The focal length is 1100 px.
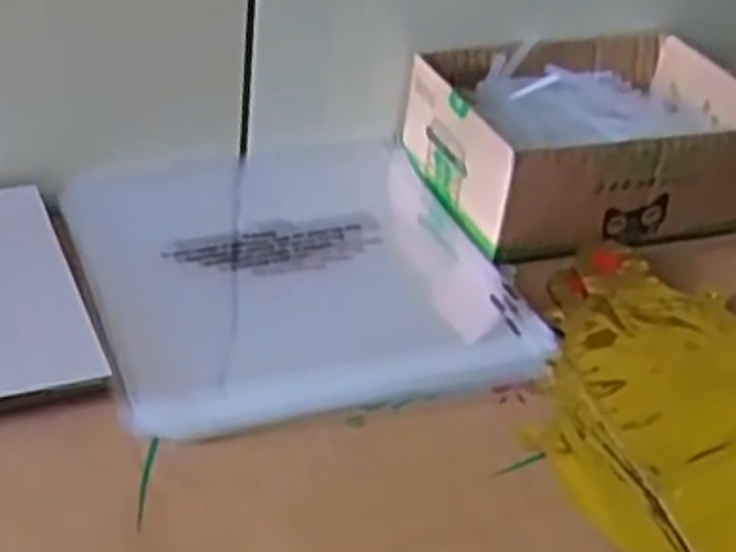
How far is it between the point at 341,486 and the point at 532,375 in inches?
4.83

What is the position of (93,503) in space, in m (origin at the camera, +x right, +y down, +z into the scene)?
(-0.113, 0.094, 0.446)

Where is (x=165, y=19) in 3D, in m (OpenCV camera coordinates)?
(-0.144, -0.183, 0.778)

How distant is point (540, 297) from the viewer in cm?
60.0

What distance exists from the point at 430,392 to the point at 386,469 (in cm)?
5.9

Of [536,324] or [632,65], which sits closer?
[536,324]

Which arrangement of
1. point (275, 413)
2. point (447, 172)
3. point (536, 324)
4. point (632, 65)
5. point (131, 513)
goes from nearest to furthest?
1. point (131, 513)
2. point (275, 413)
3. point (536, 324)
4. point (447, 172)
5. point (632, 65)

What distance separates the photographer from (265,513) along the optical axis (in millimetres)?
453

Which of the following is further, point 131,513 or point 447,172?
point 447,172

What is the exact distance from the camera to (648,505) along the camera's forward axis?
484 millimetres

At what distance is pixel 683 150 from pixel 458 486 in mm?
251

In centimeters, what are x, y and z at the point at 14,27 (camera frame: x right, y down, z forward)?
(-24.7, -17.4, 75.7)

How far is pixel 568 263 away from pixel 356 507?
8.79 inches

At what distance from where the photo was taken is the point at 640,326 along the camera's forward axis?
57.8 cm

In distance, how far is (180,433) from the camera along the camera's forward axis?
18.93 inches

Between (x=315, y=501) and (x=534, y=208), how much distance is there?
8.82 inches

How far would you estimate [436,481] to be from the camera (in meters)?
0.485

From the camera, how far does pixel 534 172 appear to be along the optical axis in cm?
59.0

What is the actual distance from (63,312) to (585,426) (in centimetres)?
25.2

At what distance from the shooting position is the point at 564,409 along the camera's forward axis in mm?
525

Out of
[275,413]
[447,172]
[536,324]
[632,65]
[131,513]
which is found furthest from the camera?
[632,65]

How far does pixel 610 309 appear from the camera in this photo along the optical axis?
1.932 ft

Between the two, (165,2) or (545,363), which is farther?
(165,2)
